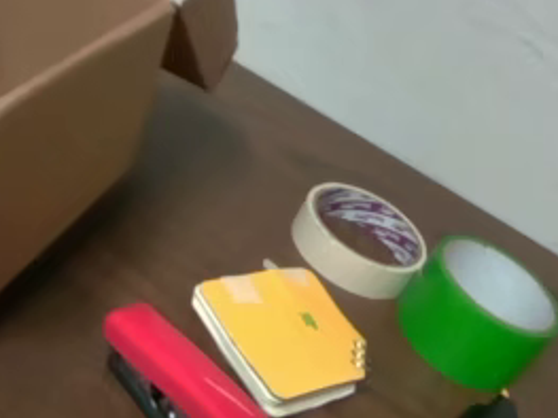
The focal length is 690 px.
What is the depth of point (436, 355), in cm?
40.6
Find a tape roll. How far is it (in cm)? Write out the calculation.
Location: (497, 329)
Endpoints: (421, 272), (533, 359)
Span in the image = sqrt((533 - 421)^2 + (359 - 272)^2) = 142 px
Real span ≈ 8.1 cm
Depth = focal length * real span / span in the image = 690 * 8.1 / 142 = 39.4 cm
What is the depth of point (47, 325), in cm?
31.1
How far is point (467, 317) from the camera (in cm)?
38.7
